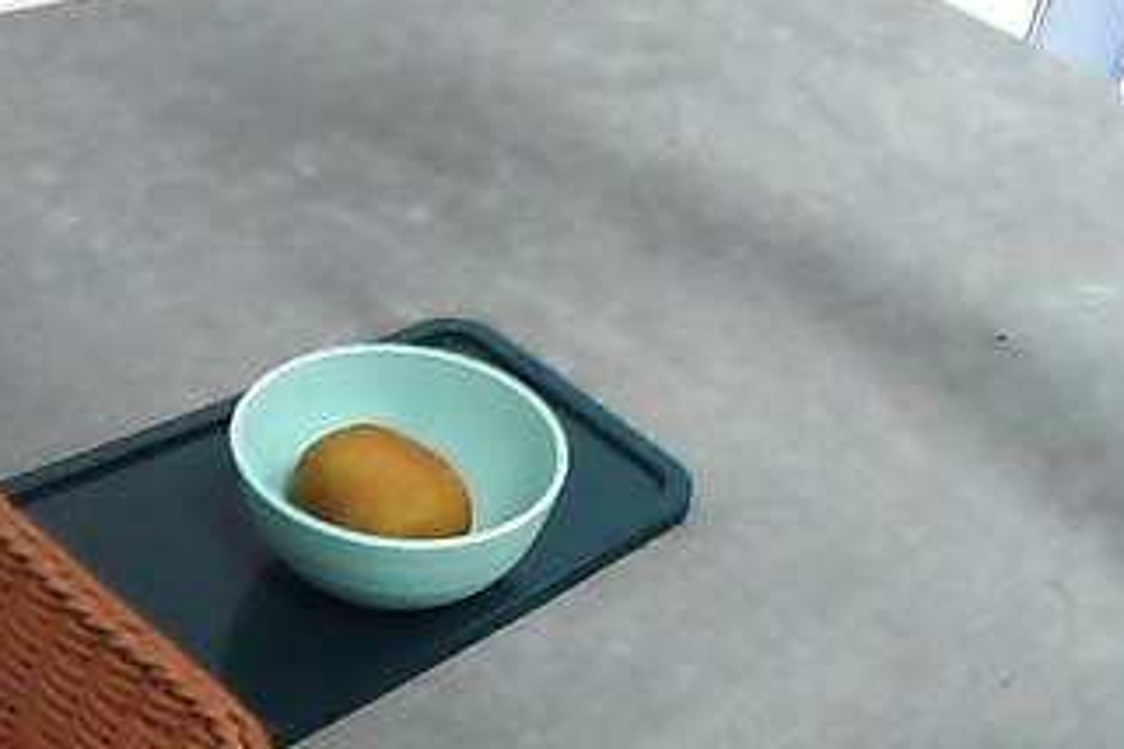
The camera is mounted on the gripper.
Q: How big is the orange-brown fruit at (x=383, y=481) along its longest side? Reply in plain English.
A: close to 65 millimeters
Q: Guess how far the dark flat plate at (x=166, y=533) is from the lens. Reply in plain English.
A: Somewhere near 602 millimeters.
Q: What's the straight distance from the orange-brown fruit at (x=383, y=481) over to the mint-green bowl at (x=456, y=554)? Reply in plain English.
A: About 42 millimeters, straight-line.
